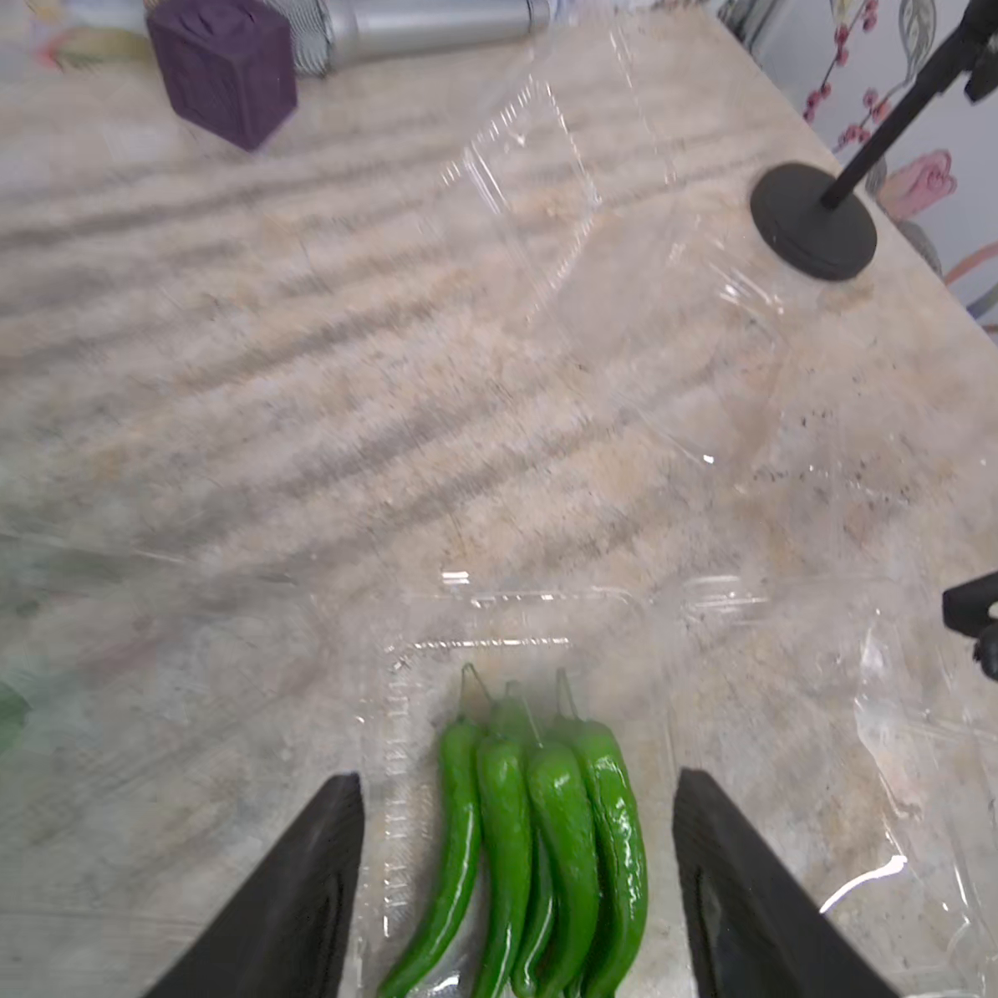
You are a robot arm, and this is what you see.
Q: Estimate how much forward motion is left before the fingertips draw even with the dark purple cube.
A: 0.324 m
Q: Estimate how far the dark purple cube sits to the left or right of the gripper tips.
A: Left 0.169 m
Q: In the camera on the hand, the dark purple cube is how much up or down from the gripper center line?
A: Up 0.154 m
